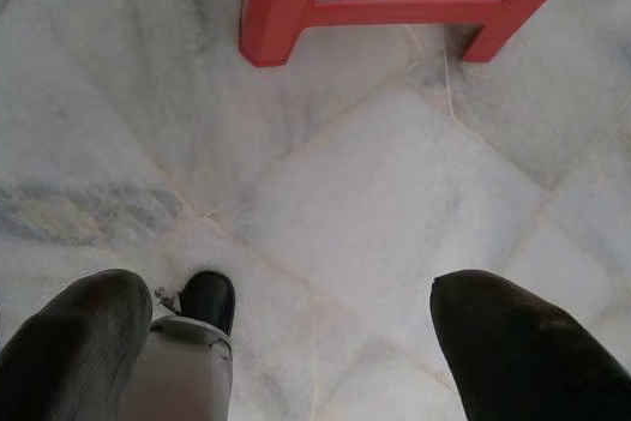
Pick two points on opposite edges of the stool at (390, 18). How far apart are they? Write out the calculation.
Physical size ≈ 31.6 cm
Edge pixels: (241, 18), (528, 18)
Size in the image = 528 - 241 = 287 px
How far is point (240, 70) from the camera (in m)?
0.618
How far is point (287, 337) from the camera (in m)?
0.644
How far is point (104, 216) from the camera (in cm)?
62.1
